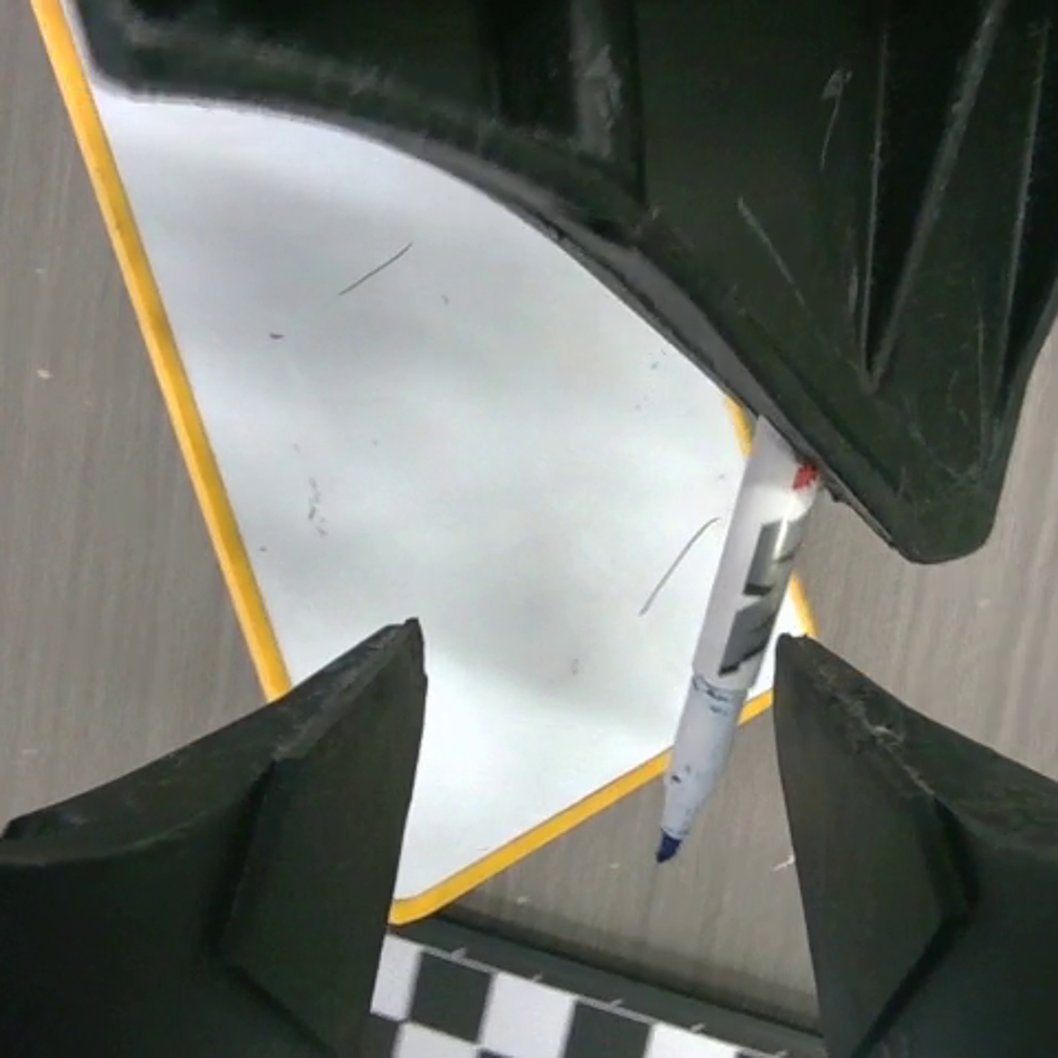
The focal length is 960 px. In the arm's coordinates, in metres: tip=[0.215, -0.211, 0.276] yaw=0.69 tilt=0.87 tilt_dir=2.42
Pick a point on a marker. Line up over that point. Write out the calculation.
Marker: pixel (730, 638)
Where the gripper would land: (711, 573)
Error right in the picture ≈ 0.022 m
Error up in the picture ≈ 0.003 m
Picture right, in the arm's axes = (cos(yaw), sin(yaw)) = (cos(0.69), sin(0.69)) = (0.771, 0.637)
Picture up, in the arm's axes = (-sin(yaw), cos(yaw)) = (-0.637, 0.771)
Move = error right * picture right + error up * picture up = 0.022 * (0.771, 0.637) + 0.003 * (-0.637, 0.771) = (0.015, 0.016) m
Target = tip + move = (0.215, -0.211) + (0.015, 0.016) = (0.230, -0.195) m
Distance to move = sqrt(0.015^2 + 0.016^2) = 0.022 m
Lined up already (within 0.02 m)? 0.022 >= 0.02, so no
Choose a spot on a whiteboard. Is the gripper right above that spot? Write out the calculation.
Whiteboard: pixel (426, 419)
Where the gripper would land: (711, 573)
Error right in the picture ≈ -0.079 m
Error up in the picture ≈ 0.050 m
Picture right, in the arm's axes = (cos(yaw), sin(yaw)) = (cos(0.69), sin(0.69)) = (0.771, 0.637)
Picture up, in the arm's axes = (-sin(yaw), cos(yaw)) = (-0.637, 0.771)
Move = error right * picture right + error up * picture up = -0.079 * (0.771, 0.637) + 0.050 * (-0.637, 0.771) = (-0.093, -0.012) m
Target = tip + move = (0.215, -0.211) + (-0.093, -0.012) = (0.122, -0.223) m
Distance to move = sqrt((-0.093)^2 + (-0.012)^2) = 0.094 m
Lined up (within 0.02 m)? 0.094 >= 0.02, so no
